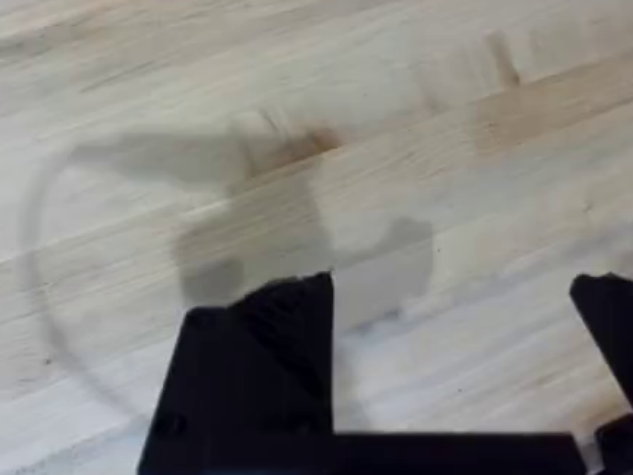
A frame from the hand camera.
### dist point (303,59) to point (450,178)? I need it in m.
0.150

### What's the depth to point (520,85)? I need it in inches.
17.2

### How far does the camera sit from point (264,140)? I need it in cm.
39.8

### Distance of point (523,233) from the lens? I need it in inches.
17.6

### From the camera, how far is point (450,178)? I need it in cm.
43.1

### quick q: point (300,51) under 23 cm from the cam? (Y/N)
N.

